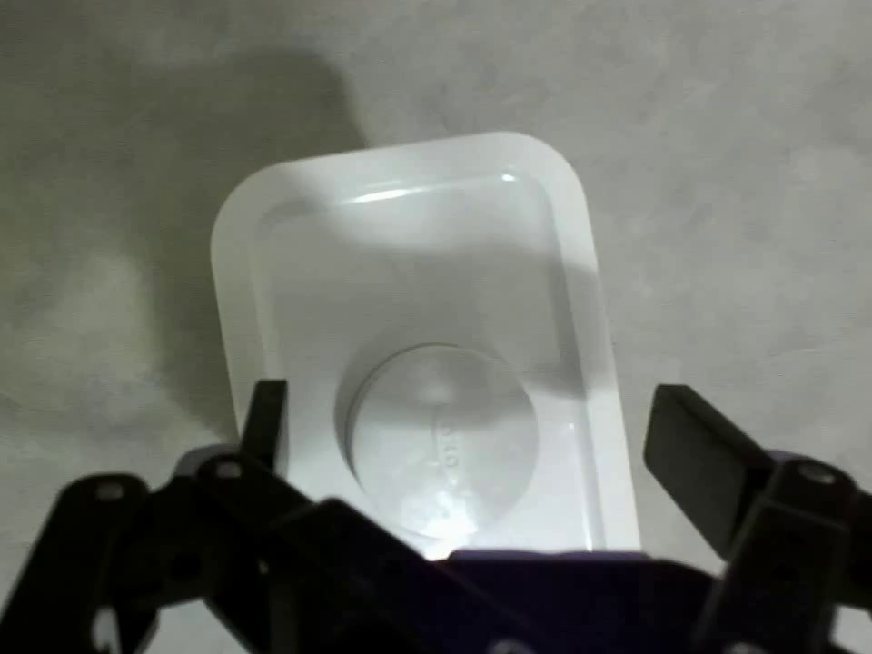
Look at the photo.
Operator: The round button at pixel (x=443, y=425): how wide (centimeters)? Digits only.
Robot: 5.2
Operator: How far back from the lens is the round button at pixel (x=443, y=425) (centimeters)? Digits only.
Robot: 18.0
